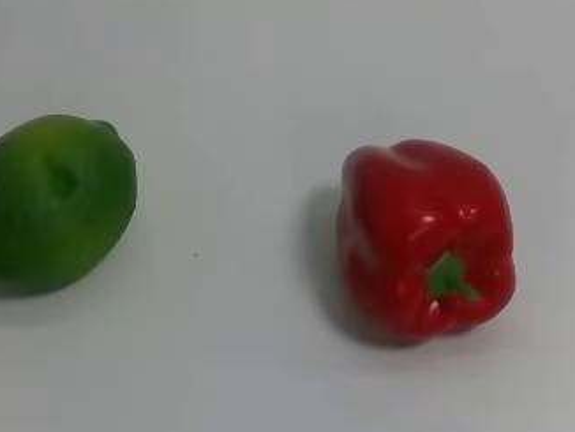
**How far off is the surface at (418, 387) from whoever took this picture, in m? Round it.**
0.44 meters

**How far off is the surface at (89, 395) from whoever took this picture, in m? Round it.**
0.44 meters

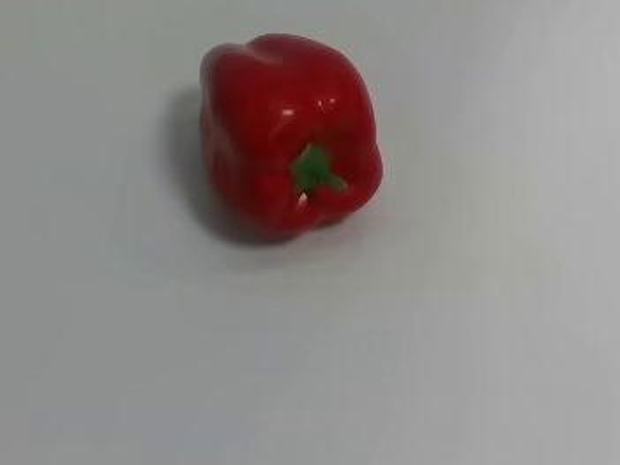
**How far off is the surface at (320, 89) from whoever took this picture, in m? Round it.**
0.43 meters

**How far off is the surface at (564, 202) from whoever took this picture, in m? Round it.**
0.48 meters

